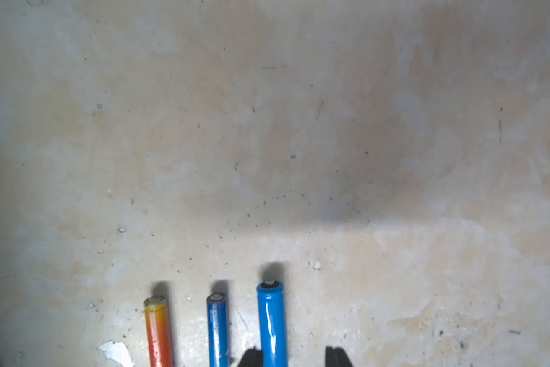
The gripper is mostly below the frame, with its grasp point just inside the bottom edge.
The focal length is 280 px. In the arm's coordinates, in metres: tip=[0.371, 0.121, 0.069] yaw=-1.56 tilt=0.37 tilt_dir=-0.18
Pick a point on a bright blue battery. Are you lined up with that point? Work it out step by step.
Bright blue battery: at (269, 289)
Going straight down, the gripper lands at: (276, 305)
Offset right in the picture ≈ -0.003 m
Offset up in the picture ≈ 0.007 m
Picture right, in the arm's axes = (cos(yaw), sin(yaw)) = (cos(-1.56), sin(-1.56)) = (0.011, -1.000)
Picture up, in the arm's axes = (-sin(yaw), cos(yaw)) = (1.000, 0.011)
Move = offset right × picture right + offset up × picture up = -0.003 × (0.011, -1.000) + 0.007 × (1.000, 0.011) = (0.007, 0.003) m
New position = tip + move = (0.371, 0.121) + (0.007, 0.003) = (0.378, 0.124) m
Length of the move = √(0.007² + 0.003²) = 0.008 m
Lined up (within 0.02 m)? 0.008 < 0.02, so yes
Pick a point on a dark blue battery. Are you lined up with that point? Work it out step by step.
Dark blue battery: at (216, 301)
Going straight down, the gripper lands at: (276, 305)
Offset right in the picture ≈ -0.029 m
Offset up in the picture ≈ 0.000 m
Picture right, in the arm's axes = (cos(yaw), sin(yaw)) = (cos(-1.56), sin(-1.56)) = (0.011, -1.000)
Picture up, in the arm's axes = (-sin(yaw), cos(yaw)) = (1.000, 0.011)
Move = offset right × picture right + offset up × picture up = -0.029 × (0.011, -1.000) + 0.000 × (1.000, 0.011) = (0.000, 0.029) m
New position = tip + move = (0.371, 0.121) + (0.000, 0.029) = (0.371, 0.150) m
Length of the move = √(0.000² + 0.029²) = 0.029 m
Lined up (within 0.02 m)? 0.029 ≥ 0.02, so no
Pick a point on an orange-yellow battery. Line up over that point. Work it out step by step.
Orange-yellow battery: at (157, 326)
Going straight down, the gripper lands at: (276, 305)
Offset right in the picture ≈ -0.058 m
Offset up in the picture ≈ -0.009 m
Picture right, in the arm's axes = (cos(yaw), sin(yaw)) = (cos(-1.56), sin(-1.56)) = (0.011, -1.000)
Picture up, in the arm's axes = (-sin(yaw), cos(yaw)) = (1.000, 0.011)
Move = offset right × picture right + offset up × picture up = -0.058 × (0.011, -1.000) + (-0.009) × (1.000, 0.011) = (-0.010, 0.058) m
New position = tip + move = (0.371, 0.121) + (-0.010, 0.058) = (0.361, 0.179) m
Length of the move = √((-0.010)² + 0.058²) = 0.059 m
Lined up before the move (within 0.02 m)? 0.059 ≥ 0.02, so no
